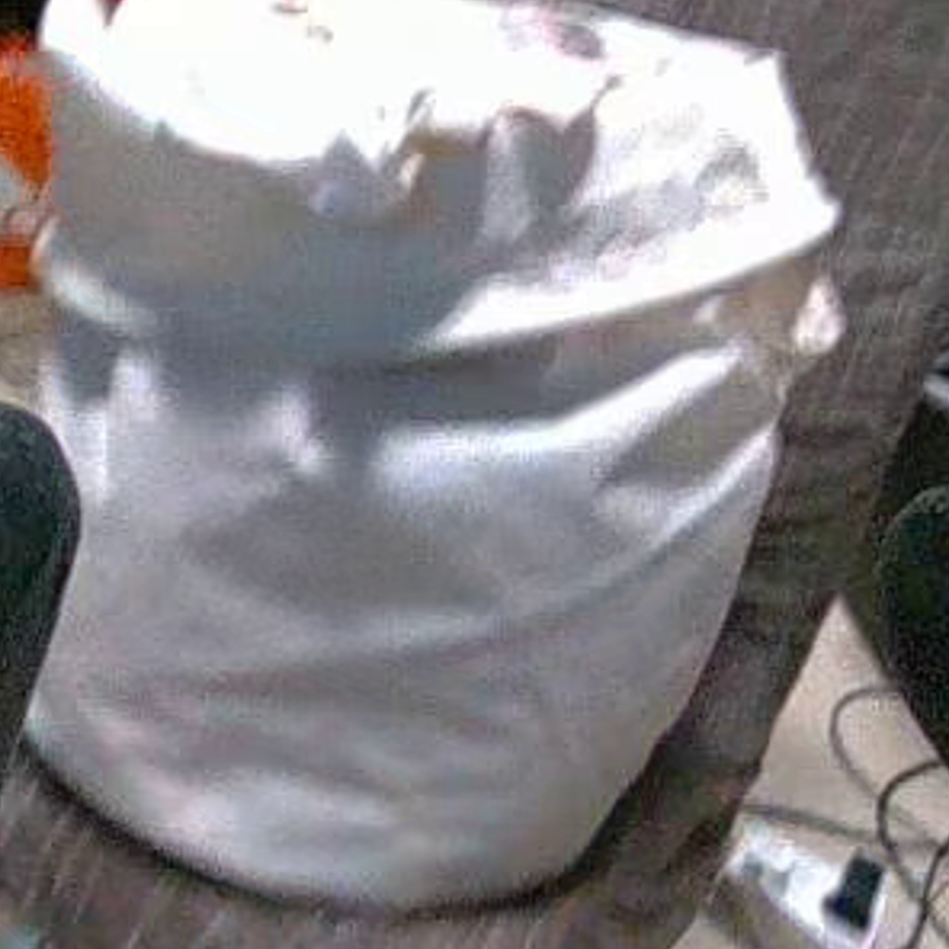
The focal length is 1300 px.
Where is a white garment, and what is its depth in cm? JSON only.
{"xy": [431, 274], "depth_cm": 44.7}
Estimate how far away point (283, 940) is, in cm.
55.7
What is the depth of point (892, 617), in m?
0.104
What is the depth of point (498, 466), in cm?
47.4
